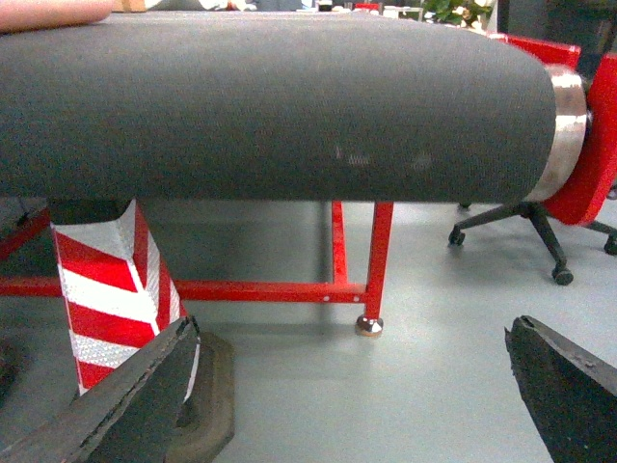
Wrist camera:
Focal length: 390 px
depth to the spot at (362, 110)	21.8 cm
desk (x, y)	(269, 107)
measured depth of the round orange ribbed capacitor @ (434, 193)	No round orange ribbed capacitor in view
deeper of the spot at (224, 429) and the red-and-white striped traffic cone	The spot at (224, 429)
